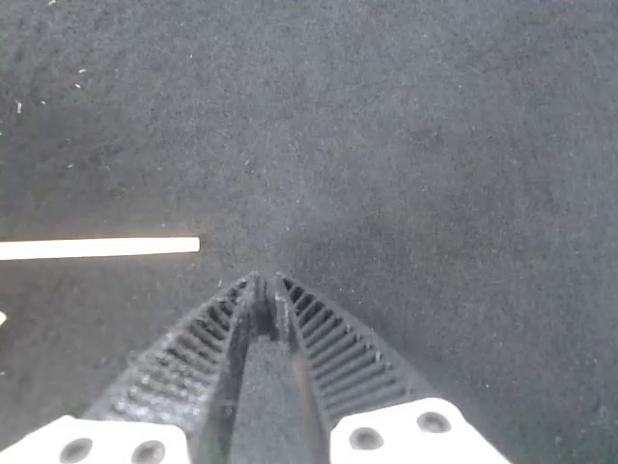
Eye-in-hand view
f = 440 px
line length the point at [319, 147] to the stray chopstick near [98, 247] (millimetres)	84
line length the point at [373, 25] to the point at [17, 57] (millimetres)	130
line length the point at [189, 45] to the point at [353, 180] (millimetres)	77
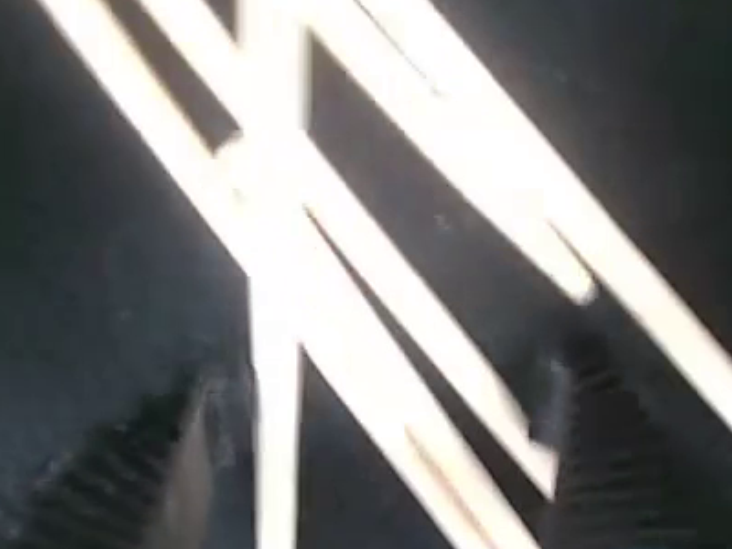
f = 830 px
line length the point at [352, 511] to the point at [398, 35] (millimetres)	79
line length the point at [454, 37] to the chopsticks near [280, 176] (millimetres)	27
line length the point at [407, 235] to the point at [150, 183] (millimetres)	33
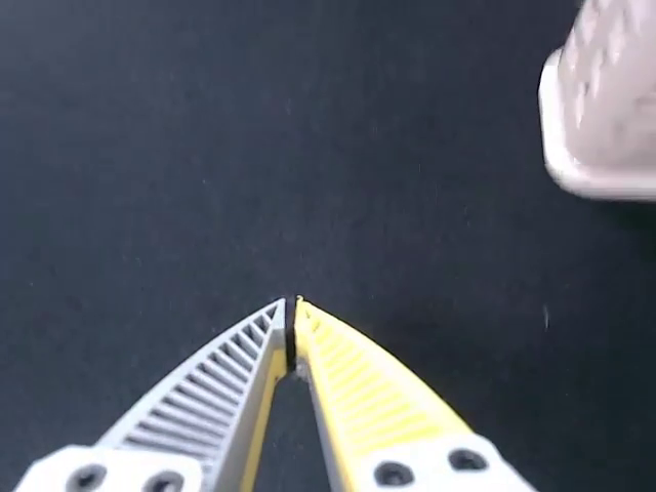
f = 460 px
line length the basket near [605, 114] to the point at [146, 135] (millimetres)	187
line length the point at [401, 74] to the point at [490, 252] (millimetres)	92
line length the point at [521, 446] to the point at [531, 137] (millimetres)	119
